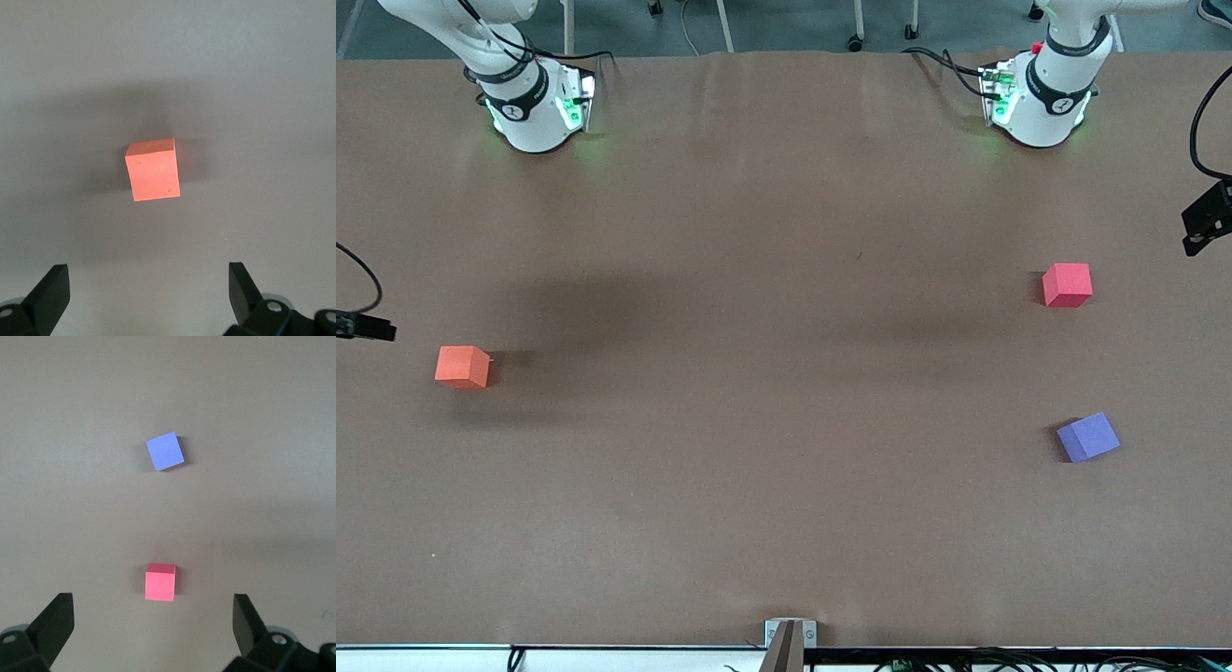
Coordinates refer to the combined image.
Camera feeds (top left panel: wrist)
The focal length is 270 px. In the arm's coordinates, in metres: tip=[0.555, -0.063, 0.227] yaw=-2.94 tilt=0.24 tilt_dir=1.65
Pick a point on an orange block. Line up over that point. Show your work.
Orange block: at (152, 170)
Where the gripper would land: (160, 168)
Offset right in the picture ≈ -0.011 m
Offset up in the picture ≈ -0.003 m
Picture right, in the arm's axes = (cos(yaw), sin(yaw)) = (cos(-2.94), sin(-2.94)) = (-0.980, -0.200)
Picture up, in the arm's axes = (-sin(yaw), cos(yaw)) = (0.200, -0.980)
Move = offset right × picture right + offset up × picture up = -0.011 × (-0.980, -0.200) + (-0.003) × (0.200, -0.980) = (0.010, 0.005) m
Goal = tip + move = (0.555, -0.063) + (0.010, 0.005) = (0.565, -0.058) m
Length of the move = √(0.010² + 0.005²) = 0.011 m
Lined up before the move (within 0.02 m)? 0.011 < 0.02, so yes
